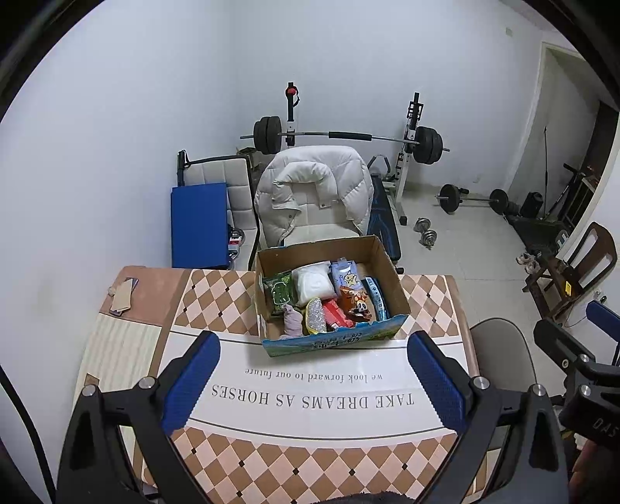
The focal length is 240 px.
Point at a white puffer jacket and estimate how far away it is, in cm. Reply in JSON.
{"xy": [339, 174], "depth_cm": 106.8}
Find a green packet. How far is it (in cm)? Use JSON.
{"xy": [278, 287], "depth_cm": 57.8}
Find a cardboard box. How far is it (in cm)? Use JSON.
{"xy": [367, 251], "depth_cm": 65.9}
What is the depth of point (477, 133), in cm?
164.9
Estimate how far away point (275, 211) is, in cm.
112.6
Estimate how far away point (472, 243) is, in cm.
176.2
